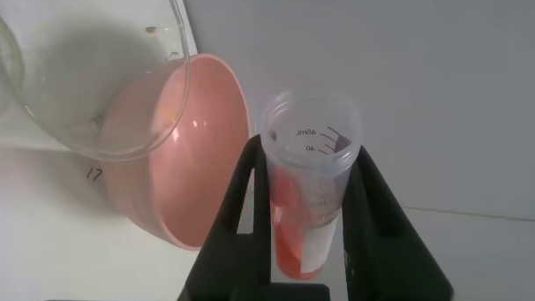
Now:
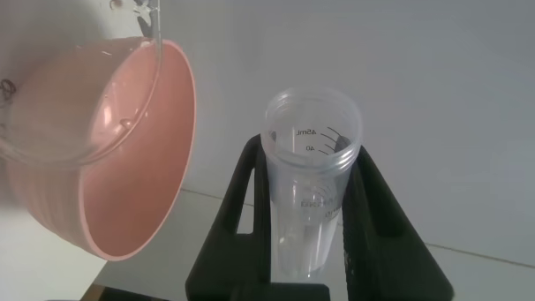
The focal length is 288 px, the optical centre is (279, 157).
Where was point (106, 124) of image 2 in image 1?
[173, 136]
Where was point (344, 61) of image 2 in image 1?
[384, 31]
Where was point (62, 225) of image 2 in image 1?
[144, 218]
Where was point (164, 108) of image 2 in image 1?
[219, 114]
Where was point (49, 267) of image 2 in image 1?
[150, 262]
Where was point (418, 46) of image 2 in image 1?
out of view
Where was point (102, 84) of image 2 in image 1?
[154, 97]
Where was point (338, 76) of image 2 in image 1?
[381, 48]
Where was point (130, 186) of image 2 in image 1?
[201, 188]
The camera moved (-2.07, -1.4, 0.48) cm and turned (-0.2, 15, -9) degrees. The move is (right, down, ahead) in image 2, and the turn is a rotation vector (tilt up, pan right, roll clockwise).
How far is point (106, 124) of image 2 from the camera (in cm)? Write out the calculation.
In image 1: (173, 136)
Lens distortion: small
Without the rotation = (173, 136) rotated by (0.2, -15, 9) degrees = (82, 107)
Disparity in x = 82 - 106 = -24 px
Pixels from centre = 82 - 279 = -197 px
Depth = (focal length × move right - pixels from centre × move ahead) / disparity = (288 × (-2.07) - (-197) × 0.48) / (-24) = (-596.16 - (-94.56)) / (-24) = -501.6 / (-24) = 20.9 cm
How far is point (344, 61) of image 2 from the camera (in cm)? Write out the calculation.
In image 1: (384, 31)
Lens distortion: small
Without the rotation = (384, 31) rotated by (0.2, -15, 9) degrees = (322, 49)
Disparity in x = 322 - 344 = -22 px
Pixels from centre = 322 - 279 = 43 px
Depth = (focal length × move right - pixels from centre × move ahead) / disparity = (288 × (-2.07) - 43 × 0.48) / (-22) = (-596.16 - 20.64) / (-22) = -616.8 / (-22) = 28.0 cm
